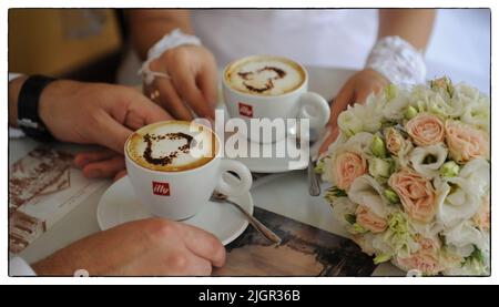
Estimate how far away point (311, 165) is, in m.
0.643
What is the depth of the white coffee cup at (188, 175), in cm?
55.5
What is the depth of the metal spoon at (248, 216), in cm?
56.9
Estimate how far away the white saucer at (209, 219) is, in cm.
57.9
